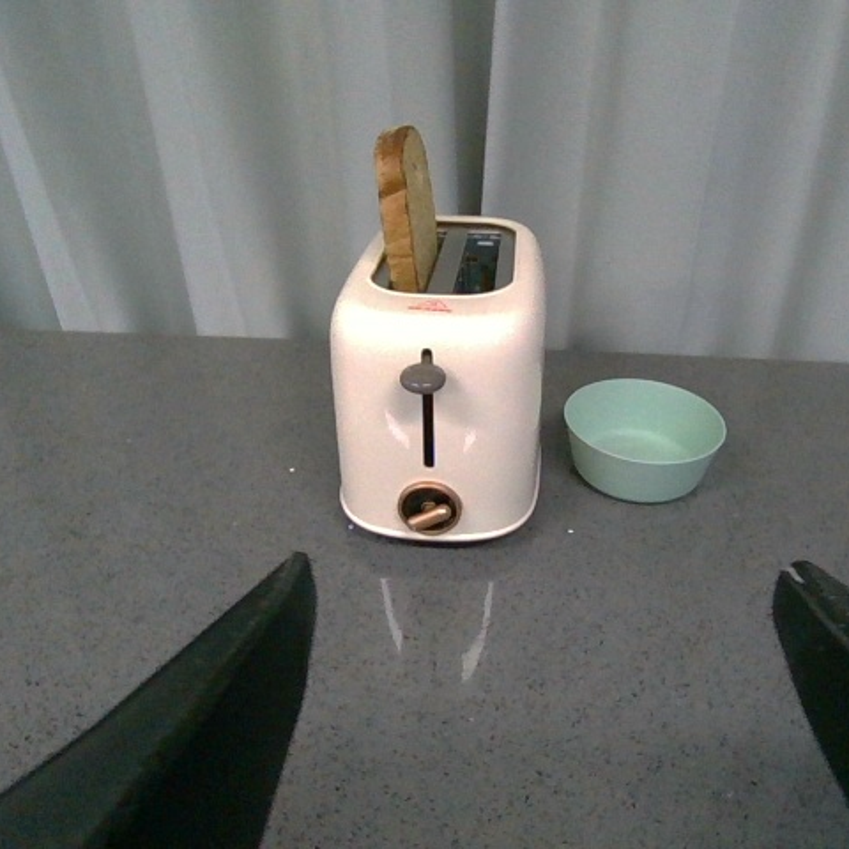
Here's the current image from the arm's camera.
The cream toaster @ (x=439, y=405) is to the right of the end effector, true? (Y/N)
N.

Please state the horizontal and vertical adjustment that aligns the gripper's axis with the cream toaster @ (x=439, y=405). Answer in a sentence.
You'd move 2.9 centimetres left and 11.5 centimetres down.

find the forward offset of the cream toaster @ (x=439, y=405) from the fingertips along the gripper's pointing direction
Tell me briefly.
27.5 centimetres more.

